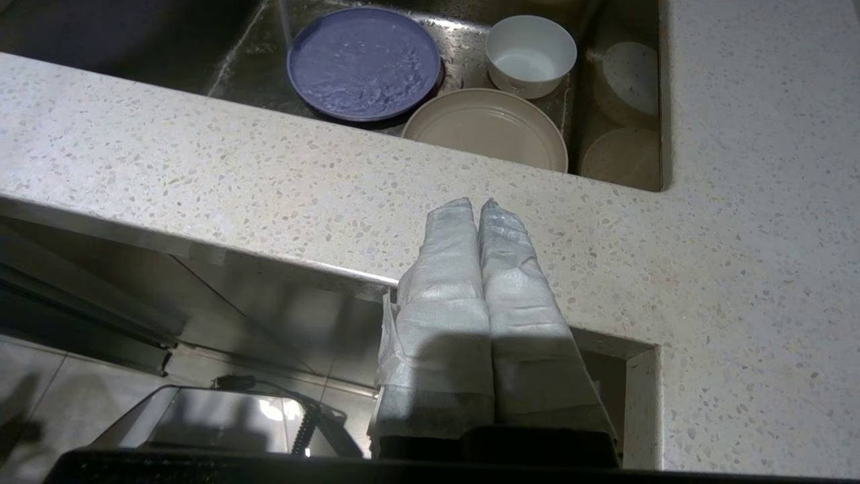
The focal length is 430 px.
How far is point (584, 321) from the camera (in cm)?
22.6
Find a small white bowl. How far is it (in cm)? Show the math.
Pixel: (529, 42)
Opposite edges: (488, 57), (576, 57)
Span in pixels = 576 - 488 = 88 px
Physical span ≈ 11.6 cm
Distance from the camera = focal length × physical span / span in pixels = 430 × 11.6 / 88 = 56.7 cm
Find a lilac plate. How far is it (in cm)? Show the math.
Pixel: (363, 56)
Opposite edges: (287, 64), (440, 64)
Span in pixels = 440 - 287 = 153 px
Physical span ≈ 20.0 cm
Distance from the camera = focal length × physical span / span in pixels = 430 × 20.0 / 153 = 56.2 cm
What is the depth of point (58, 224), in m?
0.262
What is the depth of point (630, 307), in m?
0.230
